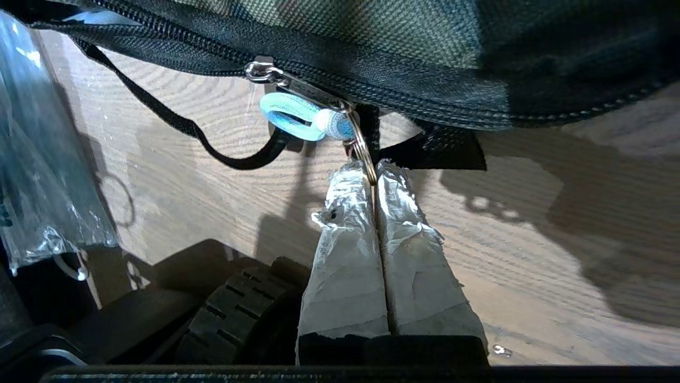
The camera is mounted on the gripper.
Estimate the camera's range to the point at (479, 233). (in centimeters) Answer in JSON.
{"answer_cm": 26.5}
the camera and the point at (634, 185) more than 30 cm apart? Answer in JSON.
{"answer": false}
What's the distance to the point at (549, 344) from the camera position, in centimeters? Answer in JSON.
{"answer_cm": 27.9}
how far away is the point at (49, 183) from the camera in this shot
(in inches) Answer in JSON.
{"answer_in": 18.4}
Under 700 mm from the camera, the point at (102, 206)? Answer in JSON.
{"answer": true}
